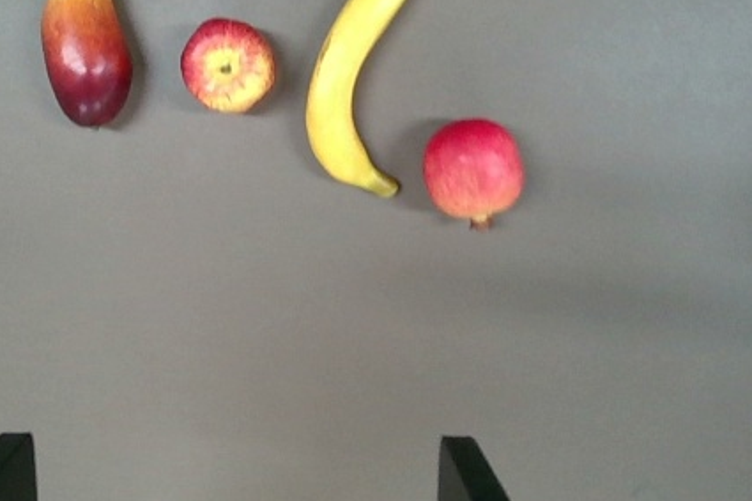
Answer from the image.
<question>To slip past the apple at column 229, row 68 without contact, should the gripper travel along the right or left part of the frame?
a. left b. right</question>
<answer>b. right</answer>
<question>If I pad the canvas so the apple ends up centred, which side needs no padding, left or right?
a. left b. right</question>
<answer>b. right</answer>
